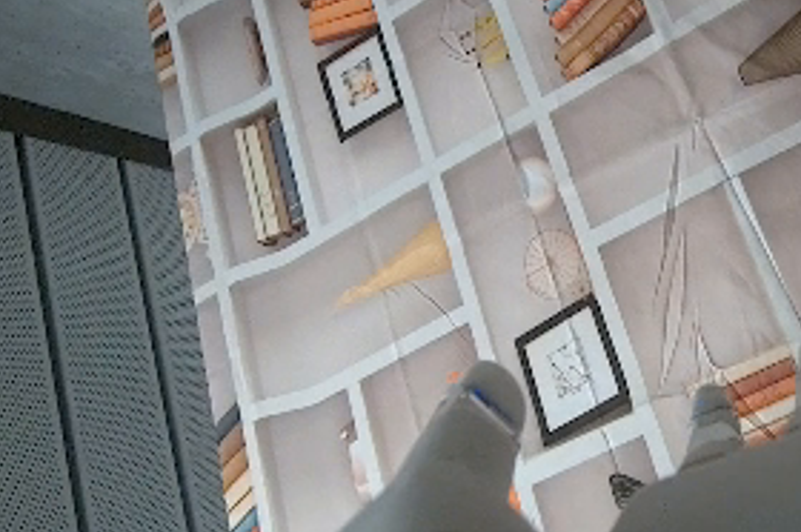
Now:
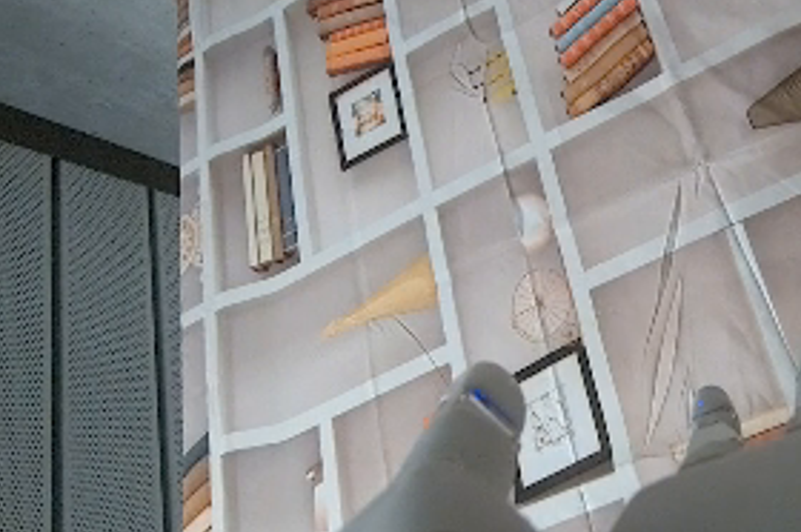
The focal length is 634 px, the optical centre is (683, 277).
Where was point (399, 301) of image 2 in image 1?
[412, 267]
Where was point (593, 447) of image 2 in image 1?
[612, 391]
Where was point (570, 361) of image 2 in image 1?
[584, 315]
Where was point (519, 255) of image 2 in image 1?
[526, 217]
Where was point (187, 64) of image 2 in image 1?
[162, 37]
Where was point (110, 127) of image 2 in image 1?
[70, 99]
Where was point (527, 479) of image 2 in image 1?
[552, 424]
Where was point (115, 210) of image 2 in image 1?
[86, 184]
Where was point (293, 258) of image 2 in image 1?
[301, 231]
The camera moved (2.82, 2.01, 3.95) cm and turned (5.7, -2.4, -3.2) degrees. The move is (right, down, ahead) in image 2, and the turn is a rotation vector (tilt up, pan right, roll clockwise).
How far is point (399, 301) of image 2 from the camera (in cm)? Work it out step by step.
In image 1: (412, 267)
Lens distortion: small
Without the rotation = (412, 267) rotated by (-5.7, 2.4, 3.2) degrees = (442, 316)
Disparity in x = 442 - 399 = 43 px
Pixels from centre = 442 - 683 = -241 px
Depth = (focal length × move right - pixels from centre × move ahead) / disparity = (634 × 2.82 - (-241) × 3.95) / 43 = (1787.88 - (-951.95)) / 43 = 2739.83 / 43 = 63.7 cm
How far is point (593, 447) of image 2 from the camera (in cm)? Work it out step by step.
In image 1: (612, 391)
Lens distortion: small, but non-square pixels can throw off triangulation
Estimated depth ≈ 54.2 cm
